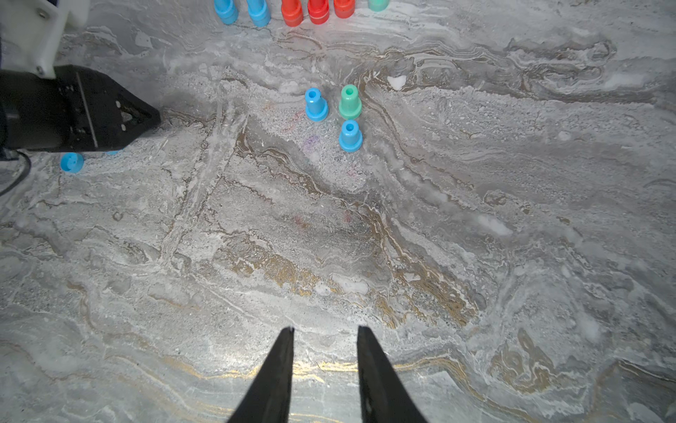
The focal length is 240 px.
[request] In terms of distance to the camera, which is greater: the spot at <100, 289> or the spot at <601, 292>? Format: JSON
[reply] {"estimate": "spot at <100, 289>"}
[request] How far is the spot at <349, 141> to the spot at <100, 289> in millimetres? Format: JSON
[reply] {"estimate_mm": 331}
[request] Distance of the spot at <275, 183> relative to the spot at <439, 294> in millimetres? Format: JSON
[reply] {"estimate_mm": 206}
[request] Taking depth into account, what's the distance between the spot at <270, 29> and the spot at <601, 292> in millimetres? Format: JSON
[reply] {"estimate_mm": 446}
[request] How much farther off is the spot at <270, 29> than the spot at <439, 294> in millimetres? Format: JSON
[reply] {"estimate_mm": 76}
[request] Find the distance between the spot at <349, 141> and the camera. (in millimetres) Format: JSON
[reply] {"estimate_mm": 246}
